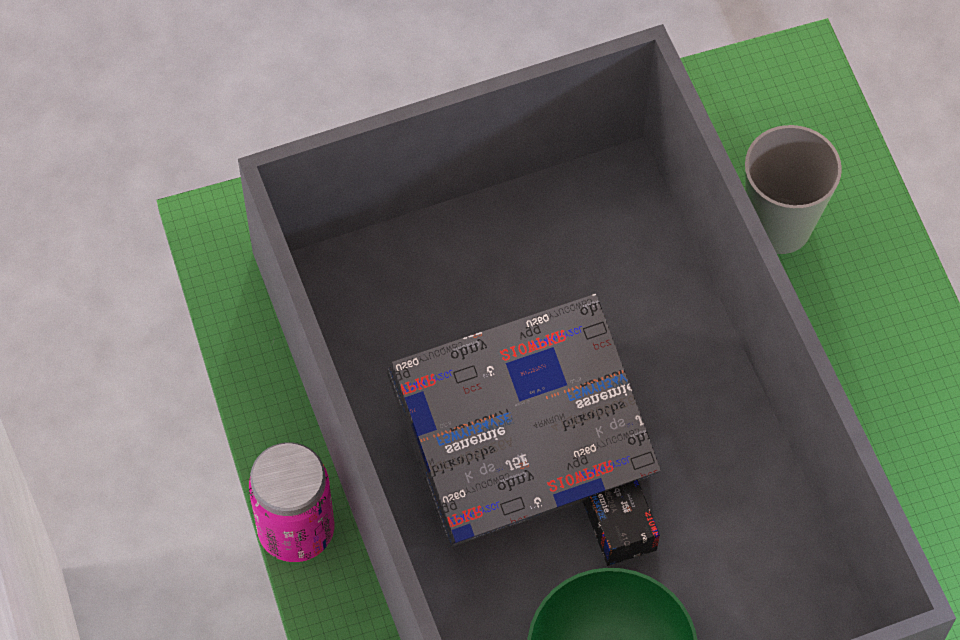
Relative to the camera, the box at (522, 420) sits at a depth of 7 feet.
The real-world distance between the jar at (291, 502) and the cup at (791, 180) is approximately 2 feet.
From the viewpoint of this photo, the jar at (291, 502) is 7 feet away.
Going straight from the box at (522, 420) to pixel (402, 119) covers 1 foot.
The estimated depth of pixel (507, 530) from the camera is 7 feet.
